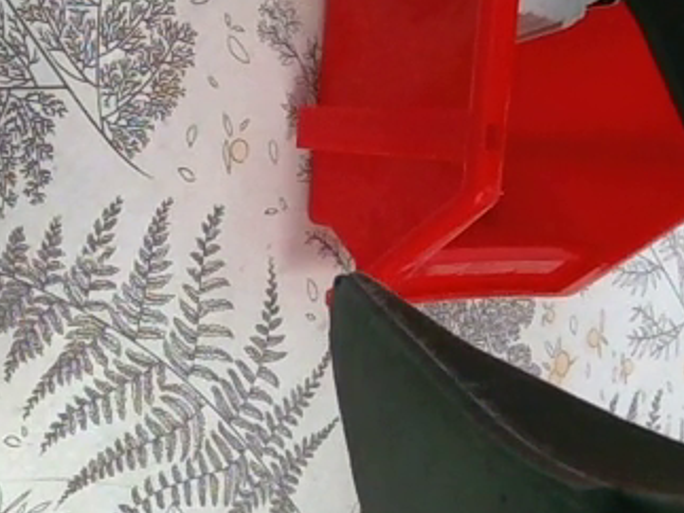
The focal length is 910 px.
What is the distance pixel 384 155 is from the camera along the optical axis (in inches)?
11.25

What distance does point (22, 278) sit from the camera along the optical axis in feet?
0.806

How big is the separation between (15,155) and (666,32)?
18.1 cm

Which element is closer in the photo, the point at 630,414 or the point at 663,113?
the point at 663,113

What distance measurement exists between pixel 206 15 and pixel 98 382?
117 mm

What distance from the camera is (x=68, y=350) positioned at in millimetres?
259

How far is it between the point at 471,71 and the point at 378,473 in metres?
0.159

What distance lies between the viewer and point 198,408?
295 mm

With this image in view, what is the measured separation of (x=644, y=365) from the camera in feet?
1.560

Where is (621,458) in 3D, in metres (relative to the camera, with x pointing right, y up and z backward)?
(0.023, -0.017, -0.085)

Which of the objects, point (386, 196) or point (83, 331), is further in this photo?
point (386, 196)

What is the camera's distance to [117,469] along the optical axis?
0.277 meters

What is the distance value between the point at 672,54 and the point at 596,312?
0.198m

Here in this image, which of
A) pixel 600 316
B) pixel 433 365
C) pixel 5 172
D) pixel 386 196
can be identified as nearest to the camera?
pixel 433 365

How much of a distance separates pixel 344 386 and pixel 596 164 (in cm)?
21.8

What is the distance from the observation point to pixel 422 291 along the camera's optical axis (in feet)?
1.011

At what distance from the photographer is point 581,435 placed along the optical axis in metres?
0.092

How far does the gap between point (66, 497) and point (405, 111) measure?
5.99 inches

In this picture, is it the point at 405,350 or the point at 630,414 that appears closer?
the point at 405,350

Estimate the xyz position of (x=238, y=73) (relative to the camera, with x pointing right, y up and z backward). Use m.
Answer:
(-0.033, 0.058, -0.287)

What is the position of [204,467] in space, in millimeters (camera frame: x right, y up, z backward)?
(-46, -69, -300)

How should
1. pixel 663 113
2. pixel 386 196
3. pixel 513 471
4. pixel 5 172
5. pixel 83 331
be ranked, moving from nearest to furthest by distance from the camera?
pixel 513 471, pixel 5 172, pixel 83 331, pixel 386 196, pixel 663 113

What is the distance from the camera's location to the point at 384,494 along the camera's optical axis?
127 millimetres
